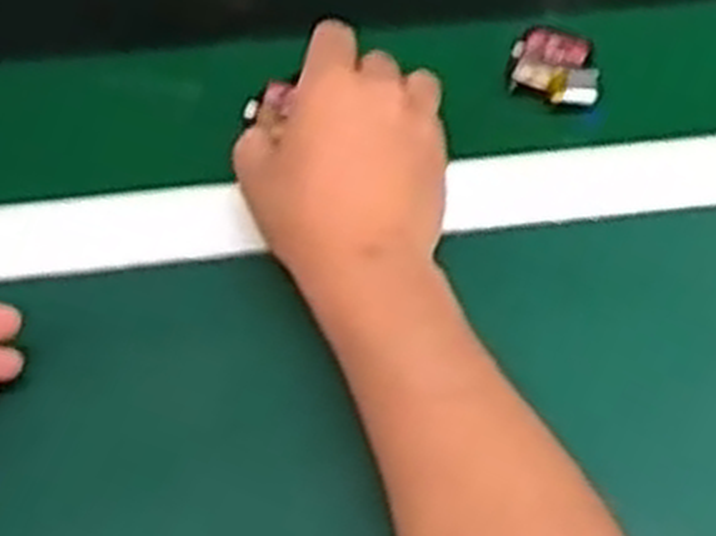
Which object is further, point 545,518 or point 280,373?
point 280,373

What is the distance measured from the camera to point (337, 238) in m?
0.489

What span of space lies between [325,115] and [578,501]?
0.196 m

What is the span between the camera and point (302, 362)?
0.501 metres

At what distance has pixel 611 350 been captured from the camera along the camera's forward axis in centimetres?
52.0

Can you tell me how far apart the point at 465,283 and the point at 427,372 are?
95mm

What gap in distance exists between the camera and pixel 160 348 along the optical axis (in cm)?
51.1

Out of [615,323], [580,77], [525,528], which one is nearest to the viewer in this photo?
[525,528]

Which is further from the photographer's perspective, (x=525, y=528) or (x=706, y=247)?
(x=706, y=247)

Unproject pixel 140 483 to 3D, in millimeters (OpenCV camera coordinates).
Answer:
(-86, 85, 480)

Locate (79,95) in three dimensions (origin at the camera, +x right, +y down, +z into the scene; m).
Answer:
(-0.143, -0.088, 0.640)

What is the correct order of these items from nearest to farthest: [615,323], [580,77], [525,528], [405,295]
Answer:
[525,528]
[405,295]
[615,323]
[580,77]

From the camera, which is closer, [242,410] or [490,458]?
[490,458]

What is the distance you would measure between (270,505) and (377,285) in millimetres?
95

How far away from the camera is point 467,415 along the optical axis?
1.388 feet

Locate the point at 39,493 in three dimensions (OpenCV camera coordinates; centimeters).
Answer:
(-12.5, 8.9, 47.9)

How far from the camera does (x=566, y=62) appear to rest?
0.608 meters

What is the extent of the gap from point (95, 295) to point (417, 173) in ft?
0.484

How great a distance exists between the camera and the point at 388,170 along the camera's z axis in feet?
1.648

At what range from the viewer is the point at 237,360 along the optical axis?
0.505 metres

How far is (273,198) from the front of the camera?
520 millimetres

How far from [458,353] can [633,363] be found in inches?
4.36

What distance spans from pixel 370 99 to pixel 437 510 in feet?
0.587
